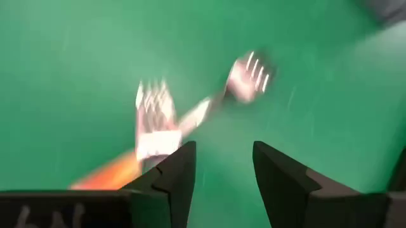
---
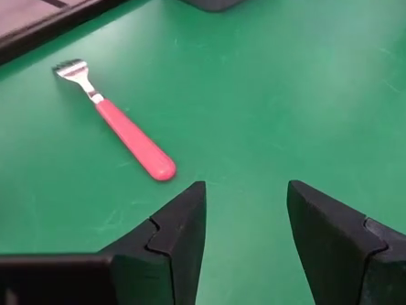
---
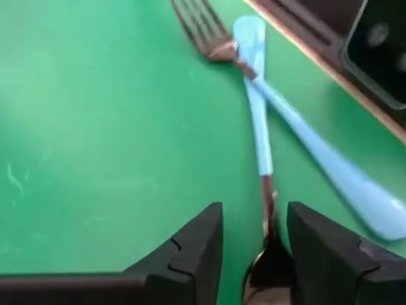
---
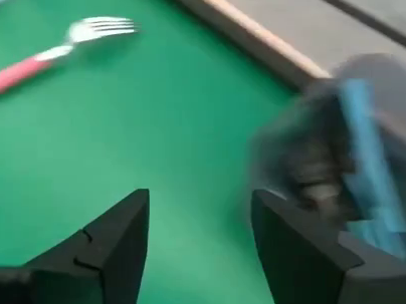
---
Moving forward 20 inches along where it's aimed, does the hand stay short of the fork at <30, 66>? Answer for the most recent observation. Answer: no
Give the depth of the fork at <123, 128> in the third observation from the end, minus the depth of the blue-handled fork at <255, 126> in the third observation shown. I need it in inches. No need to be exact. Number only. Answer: 5
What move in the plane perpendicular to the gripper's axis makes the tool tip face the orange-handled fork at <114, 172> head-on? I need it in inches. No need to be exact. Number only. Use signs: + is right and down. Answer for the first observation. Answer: [-3, 1]
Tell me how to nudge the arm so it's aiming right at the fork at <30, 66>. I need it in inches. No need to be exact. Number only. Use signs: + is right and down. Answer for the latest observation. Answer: [-5, -1]
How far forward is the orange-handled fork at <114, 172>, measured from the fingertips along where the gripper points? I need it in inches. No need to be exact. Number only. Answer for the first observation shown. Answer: 1
